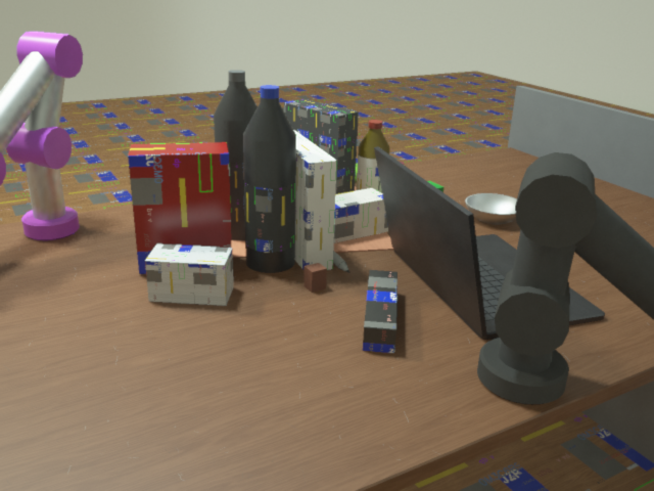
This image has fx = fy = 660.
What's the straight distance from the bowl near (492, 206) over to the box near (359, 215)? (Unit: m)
0.35 m
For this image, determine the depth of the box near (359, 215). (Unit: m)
1.28 m
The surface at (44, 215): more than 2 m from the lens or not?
nope
